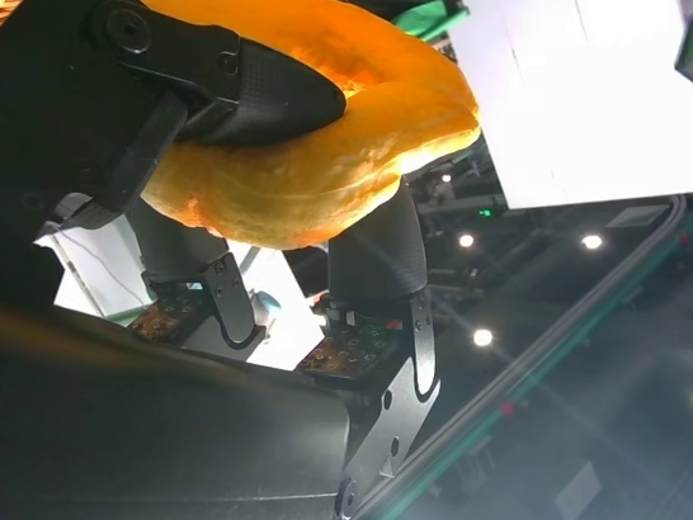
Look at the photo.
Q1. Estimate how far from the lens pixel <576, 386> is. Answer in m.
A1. 3.31 m

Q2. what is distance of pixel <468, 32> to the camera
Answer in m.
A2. 2.55 m

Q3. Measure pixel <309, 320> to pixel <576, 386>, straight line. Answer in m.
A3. 2.15 m

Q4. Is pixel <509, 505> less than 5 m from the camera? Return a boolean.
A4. True

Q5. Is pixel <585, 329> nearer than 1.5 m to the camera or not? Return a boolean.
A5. False

